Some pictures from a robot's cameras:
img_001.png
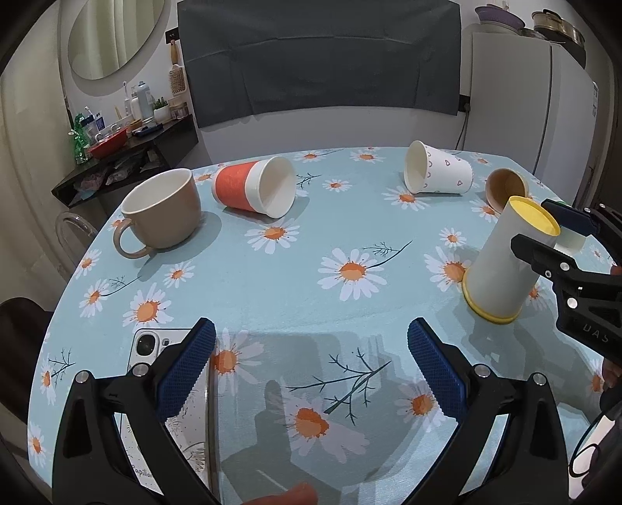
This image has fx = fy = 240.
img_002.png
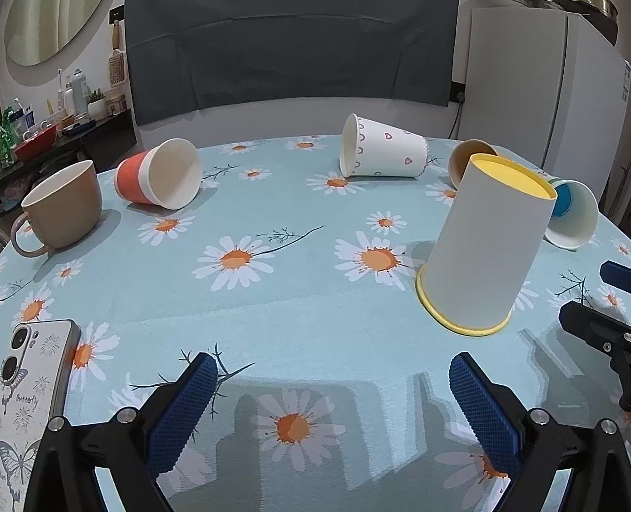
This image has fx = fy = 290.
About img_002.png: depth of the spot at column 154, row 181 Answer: Around 235 mm.
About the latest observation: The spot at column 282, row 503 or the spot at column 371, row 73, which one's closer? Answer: The spot at column 282, row 503.
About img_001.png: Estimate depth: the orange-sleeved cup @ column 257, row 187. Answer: Around 232 mm.
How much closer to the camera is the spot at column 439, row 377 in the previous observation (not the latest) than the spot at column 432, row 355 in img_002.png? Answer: 68 mm.
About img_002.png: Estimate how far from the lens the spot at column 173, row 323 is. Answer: Around 158 mm.
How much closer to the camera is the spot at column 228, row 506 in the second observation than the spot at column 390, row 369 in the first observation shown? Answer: 64 mm.
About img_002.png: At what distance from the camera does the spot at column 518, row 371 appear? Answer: Around 126 mm.
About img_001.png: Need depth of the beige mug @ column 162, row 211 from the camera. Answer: Around 210 mm.
